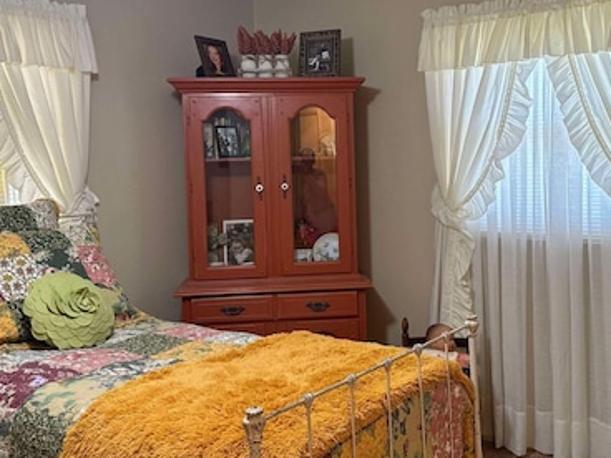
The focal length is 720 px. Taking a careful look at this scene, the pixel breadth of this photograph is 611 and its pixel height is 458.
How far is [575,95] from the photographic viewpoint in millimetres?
3045

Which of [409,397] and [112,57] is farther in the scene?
[112,57]

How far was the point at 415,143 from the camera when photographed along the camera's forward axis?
3.66 metres

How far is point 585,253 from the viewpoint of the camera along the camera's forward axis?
3.11m

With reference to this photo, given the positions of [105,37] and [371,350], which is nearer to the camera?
[371,350]

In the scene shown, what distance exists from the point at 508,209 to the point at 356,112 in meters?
1.04

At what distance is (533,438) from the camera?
10.9 feet

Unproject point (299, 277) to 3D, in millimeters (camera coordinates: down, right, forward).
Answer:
(239, -24, 3570)

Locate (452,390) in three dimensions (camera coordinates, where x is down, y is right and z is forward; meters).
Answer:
(0.48, 0.44, 2.14)

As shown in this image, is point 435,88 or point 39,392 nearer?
point 39,392

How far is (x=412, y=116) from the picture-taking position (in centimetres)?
366

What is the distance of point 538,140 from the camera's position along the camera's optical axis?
3196 millimetres

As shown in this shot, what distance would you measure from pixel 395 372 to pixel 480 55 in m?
1.83

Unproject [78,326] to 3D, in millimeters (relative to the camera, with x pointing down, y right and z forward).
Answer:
(321, -748, 2491)

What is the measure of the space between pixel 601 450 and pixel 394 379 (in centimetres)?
166

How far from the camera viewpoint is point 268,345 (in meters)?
2.28

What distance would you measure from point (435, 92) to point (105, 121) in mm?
1589

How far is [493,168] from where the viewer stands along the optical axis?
10.8ft

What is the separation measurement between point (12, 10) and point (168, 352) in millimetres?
1678

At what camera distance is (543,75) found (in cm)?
316

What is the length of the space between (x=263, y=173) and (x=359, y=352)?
5.27 feet
